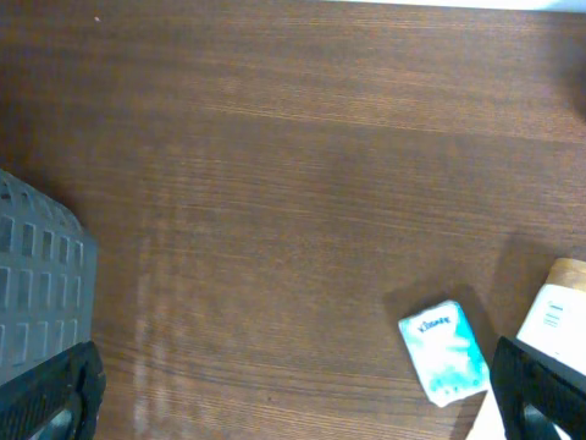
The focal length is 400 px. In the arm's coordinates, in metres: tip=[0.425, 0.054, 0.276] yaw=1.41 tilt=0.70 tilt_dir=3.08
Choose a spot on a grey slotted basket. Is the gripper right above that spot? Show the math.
Grey slotted basket: at (1, 246)
Where the gripper would land: (324, 329)
Offset right in the picture ≈ -0.209 m
Offset up in the picture ≈ 0.055 m
Picture right, in the arm's axes = (cos(yaw), sin(yaw)) = (cos(1.41), sin(1.41)) = (0.160, 0.987)
Picture up, in the arm's axes = (-sin(yaw), cos(yaw)) = (-0.987, 0.160)
Move = offset right × picture right + offset up × picture up = -0.209 × (0.160, 0.987) + 0.055 × (-0.987, 0.160) = (-0.088, -0.197) m
New position = tip + move = (0.425, 0.054) + (-0.088, -0.197) = (0.337, -0.143) m
Length of the move = √((-0.088)² + (-0.197)²) = 0.216 m
Lined up (within 0.02 m)? 0.216 ≥ 0.02, so no
